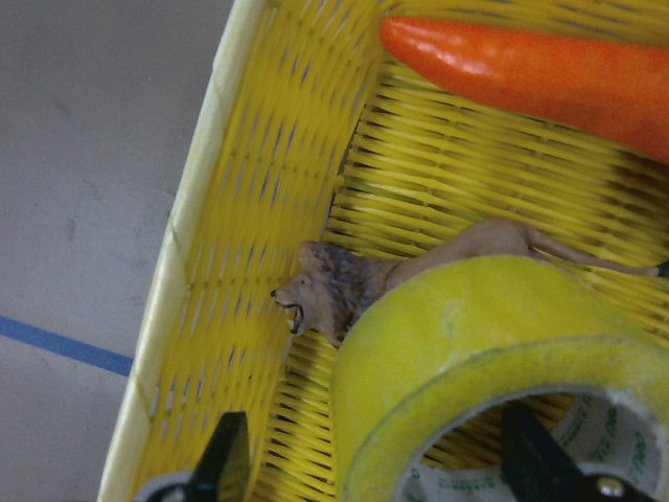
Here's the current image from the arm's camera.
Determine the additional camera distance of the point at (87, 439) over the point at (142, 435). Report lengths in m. 0.083
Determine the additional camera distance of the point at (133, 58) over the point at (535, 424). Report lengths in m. 0.088
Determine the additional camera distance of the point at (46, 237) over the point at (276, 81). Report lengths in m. 0.076
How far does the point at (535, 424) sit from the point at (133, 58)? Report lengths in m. 0.214
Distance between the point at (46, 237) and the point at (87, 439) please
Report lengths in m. 0.102
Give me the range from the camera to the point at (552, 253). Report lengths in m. 0.178
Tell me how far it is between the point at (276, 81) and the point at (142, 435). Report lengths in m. 0.124
